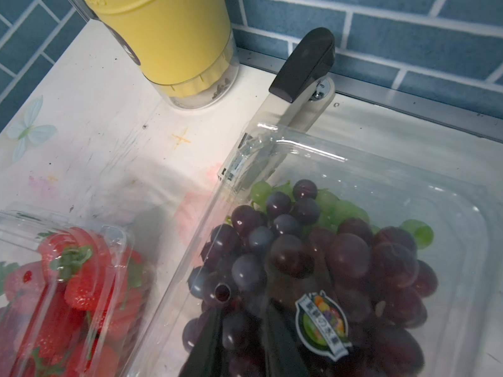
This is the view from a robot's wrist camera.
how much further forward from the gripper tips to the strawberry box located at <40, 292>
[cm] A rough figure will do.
The strawberry box located at <40, 292> is 5 cm ahead.
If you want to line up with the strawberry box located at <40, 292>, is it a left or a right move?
Hmm, left.
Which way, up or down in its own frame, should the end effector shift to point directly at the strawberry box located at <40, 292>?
In the gripper's frame, the vertical direction toward the strawberry box located at <40, 292> is down.
